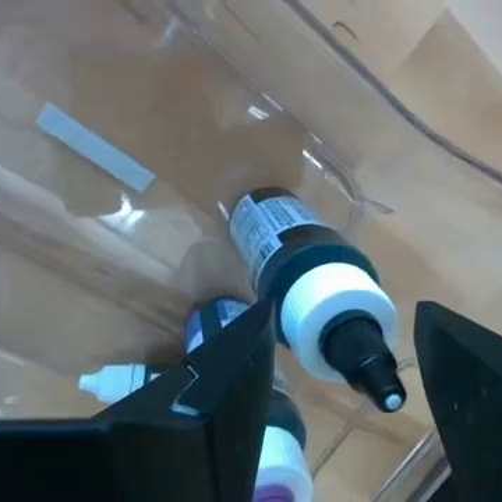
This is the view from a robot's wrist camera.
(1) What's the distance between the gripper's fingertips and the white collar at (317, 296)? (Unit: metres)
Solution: about 0.012 m
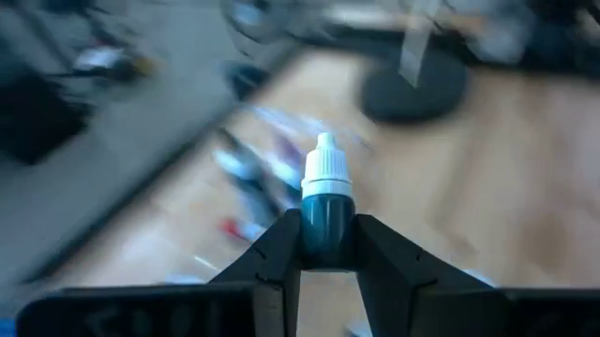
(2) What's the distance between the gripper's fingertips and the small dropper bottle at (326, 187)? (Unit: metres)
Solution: about 0.019 m
